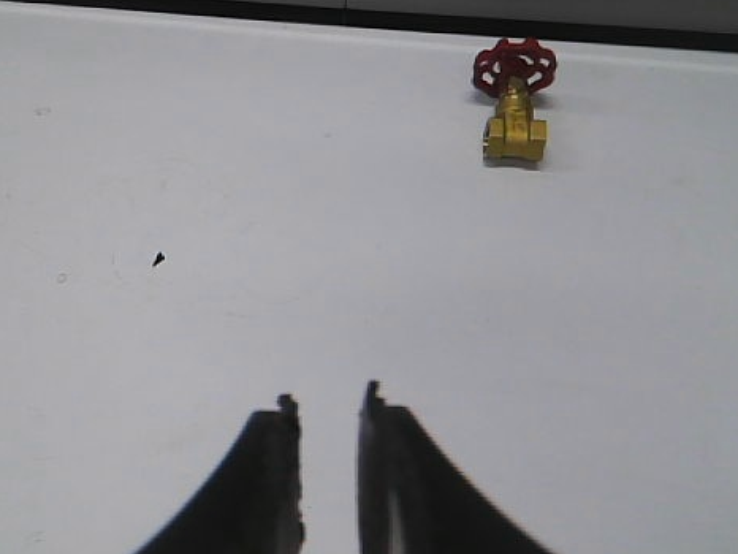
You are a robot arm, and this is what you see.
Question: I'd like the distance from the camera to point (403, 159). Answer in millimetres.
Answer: It's 484 millimetres away.

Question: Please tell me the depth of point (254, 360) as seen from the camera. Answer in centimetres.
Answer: The camera is 38.7 centimetres from point (254, 360).

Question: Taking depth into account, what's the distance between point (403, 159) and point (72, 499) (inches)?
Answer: About 10.7 inches.

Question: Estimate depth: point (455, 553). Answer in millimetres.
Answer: I'd say 79 millimetres.

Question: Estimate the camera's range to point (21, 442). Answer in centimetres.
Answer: It's 35.1 centimetres away.

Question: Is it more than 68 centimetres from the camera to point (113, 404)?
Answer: no

